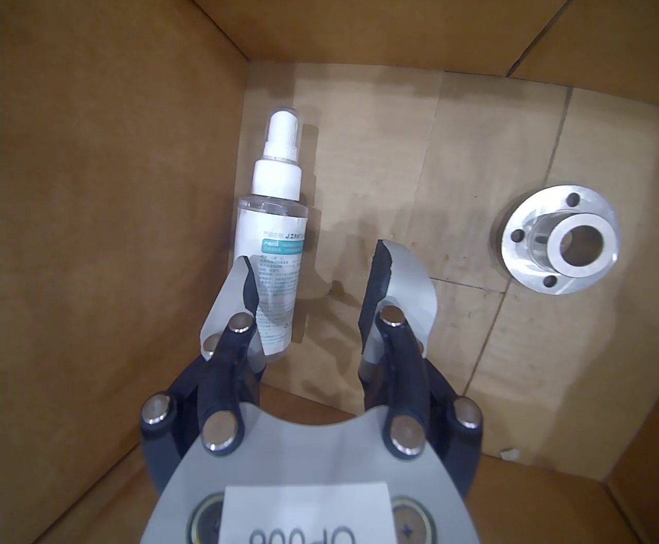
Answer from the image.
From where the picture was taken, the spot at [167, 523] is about 4.6 cm away.
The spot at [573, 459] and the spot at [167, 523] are 30.9 cm apart.
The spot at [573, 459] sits 18.4 cm from the camera.
